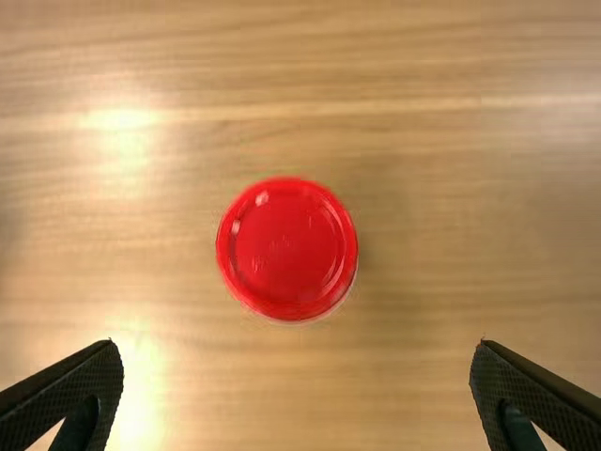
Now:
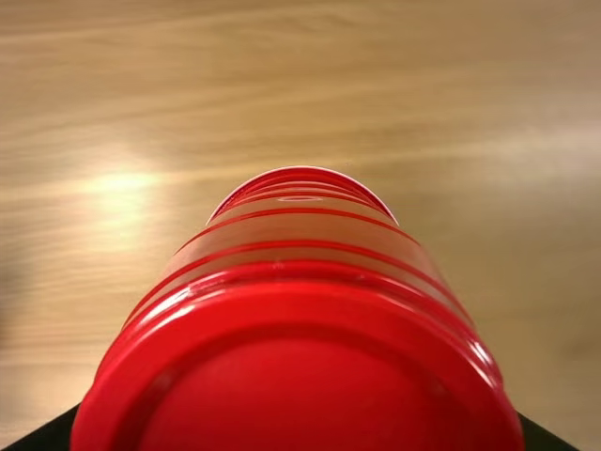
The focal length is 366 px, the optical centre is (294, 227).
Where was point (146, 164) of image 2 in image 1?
[155, 98]
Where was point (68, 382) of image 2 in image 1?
[69, 341]
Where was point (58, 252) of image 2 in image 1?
[55, 196]
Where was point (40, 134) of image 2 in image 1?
[30, 56]
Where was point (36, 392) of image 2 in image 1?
[35, 348]
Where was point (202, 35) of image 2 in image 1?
out of view
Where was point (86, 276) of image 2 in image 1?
[87, 226]
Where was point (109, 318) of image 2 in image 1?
[112, 274]
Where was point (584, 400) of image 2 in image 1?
out of view
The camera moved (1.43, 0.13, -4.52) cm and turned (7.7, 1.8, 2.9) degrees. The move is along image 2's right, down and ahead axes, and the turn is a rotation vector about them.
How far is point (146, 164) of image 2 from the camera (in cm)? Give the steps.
In image 1: (155, 98)
Lens distortion: small
With the camera's turn undone = (155, 98) rotated by (-7.7, -1.8, -2.9) degrees = (142, 157)
Parallax in y = 157 - 164 = -7 px, too small to triangulate
Estimated depth: about 34.0 cm
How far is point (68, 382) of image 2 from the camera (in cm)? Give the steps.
In image 1: (69, 341)
Lens distortion: small
With the camera's turn undone = (69, 341) rotated by (-7.7, -1.8, -2.9) degrees = (47, 413)
Parallax in y = 413 - 382 = 31 px
Pixels from centre = 413 - 227 = 186 px
Depth = (focal length * move down - pixels from centre * move ahead) / parallax = (366 * 0.13 - 186 * (-4.52)) / 31 = (47.58 - (-840.72)) / 31 = 888.3 / 31 = 28.7 cm
